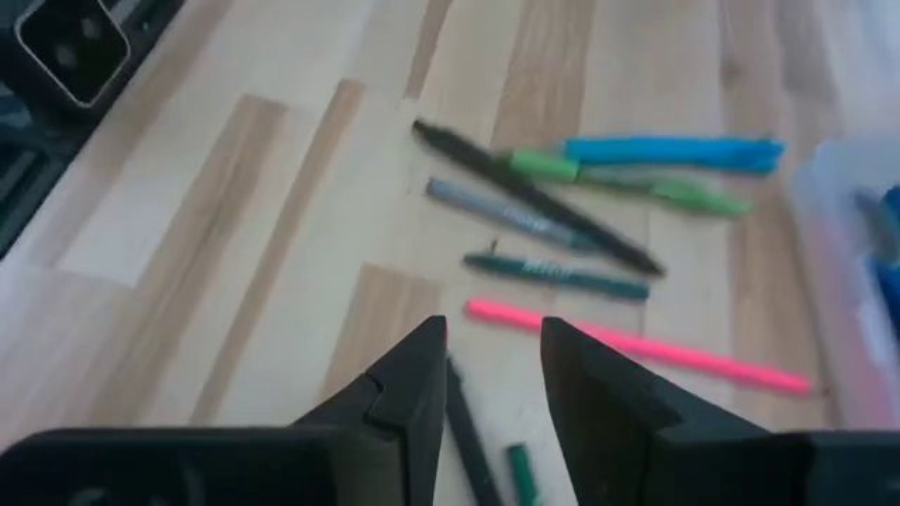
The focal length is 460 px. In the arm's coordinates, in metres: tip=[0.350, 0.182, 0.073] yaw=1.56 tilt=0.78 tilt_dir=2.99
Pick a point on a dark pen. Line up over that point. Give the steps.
Dark pen: at (467, 427)
Where the gripper would land: (447, 387)
Gap right in the image ≈ 0.008 m
Gap up in the image ≈ -0.016 m
Image right, in the arm's axes = (cos(yaw), sin(yaw)) = (cos(1.56), sin(1.56)) = (0.011, 1.000)
Image up, in the arm's axes = (-sin(yaw), cos(yaw)) = (-1.000, 0.011)
Move = gap right × image right + gap up × image up = 0.008 × (0.011, 1.000) + (-0.016) × (-1.000, 0.011) = (0.016, 0.008) m
Target = tip + move = (0.350, 0.182) + (0.016, 0.008) = (0.366, 0.190) m
Distance to move = √(0.016² + 0.008²) = 0.018 m
Lined up before the move (within 0.02 m)? 0.018 < 0.02, so yes
